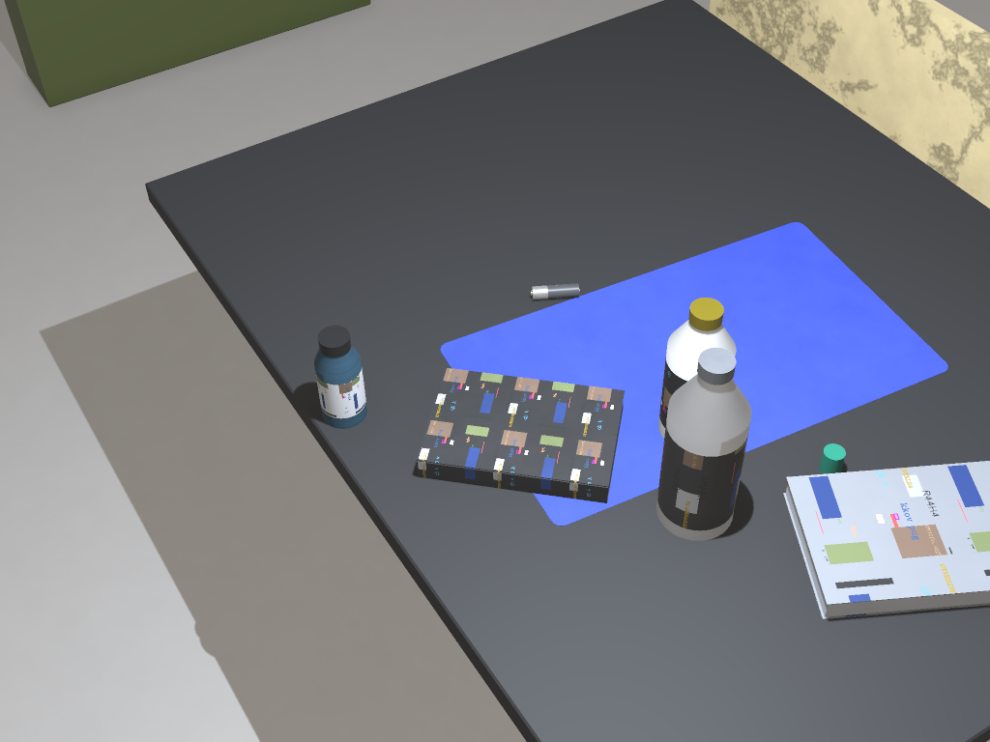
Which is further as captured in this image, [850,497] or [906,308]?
[906,308]

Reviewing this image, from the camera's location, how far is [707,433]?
1.069 meters

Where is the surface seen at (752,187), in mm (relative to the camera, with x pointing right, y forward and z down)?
(301, 1522, -214)

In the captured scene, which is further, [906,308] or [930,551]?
[906,308]

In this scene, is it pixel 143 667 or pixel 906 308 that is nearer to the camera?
pixel 906 308

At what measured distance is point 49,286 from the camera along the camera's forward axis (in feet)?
7.803

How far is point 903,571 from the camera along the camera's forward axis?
111.4cm

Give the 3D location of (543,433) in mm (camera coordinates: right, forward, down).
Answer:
(46, 1229, 59)

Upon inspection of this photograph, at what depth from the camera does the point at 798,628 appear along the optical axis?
1102 mm

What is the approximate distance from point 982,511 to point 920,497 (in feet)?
0.176

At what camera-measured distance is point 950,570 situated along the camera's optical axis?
111.4cm

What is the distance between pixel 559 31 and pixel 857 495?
200.1 centimetres

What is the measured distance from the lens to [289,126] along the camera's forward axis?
8.915 ft

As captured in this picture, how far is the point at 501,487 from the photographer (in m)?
1.211

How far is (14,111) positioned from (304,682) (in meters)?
1.577

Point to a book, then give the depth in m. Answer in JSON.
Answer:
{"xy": [522, 435], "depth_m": 1.227}

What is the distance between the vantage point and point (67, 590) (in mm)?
1910

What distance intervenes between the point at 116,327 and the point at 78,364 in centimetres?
10.4
